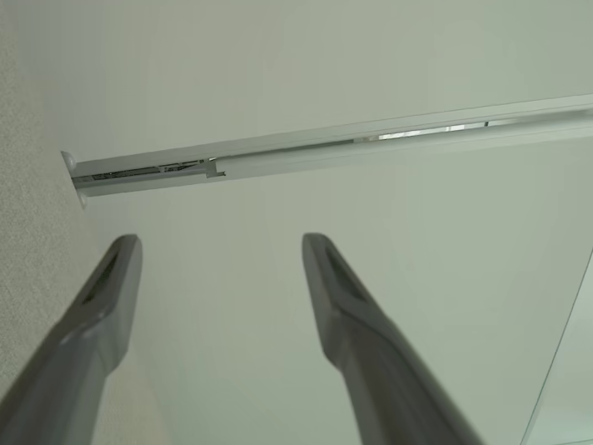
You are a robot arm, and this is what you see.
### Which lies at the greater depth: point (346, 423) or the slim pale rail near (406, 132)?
point (346, 423)

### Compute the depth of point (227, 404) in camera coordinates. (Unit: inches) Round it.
43 in

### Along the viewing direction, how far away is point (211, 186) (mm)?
748 mm

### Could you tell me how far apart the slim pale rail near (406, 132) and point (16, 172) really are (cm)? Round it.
65 cm

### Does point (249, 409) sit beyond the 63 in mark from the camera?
no

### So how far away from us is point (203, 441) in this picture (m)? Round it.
1.16 m

